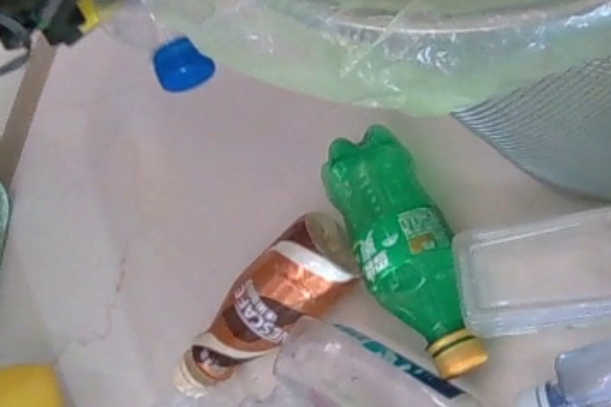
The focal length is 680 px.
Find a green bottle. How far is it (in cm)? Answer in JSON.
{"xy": [402, 237], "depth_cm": 39.5}
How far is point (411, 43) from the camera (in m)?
0.160
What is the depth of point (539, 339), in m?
0.395
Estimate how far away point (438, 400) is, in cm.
36.6
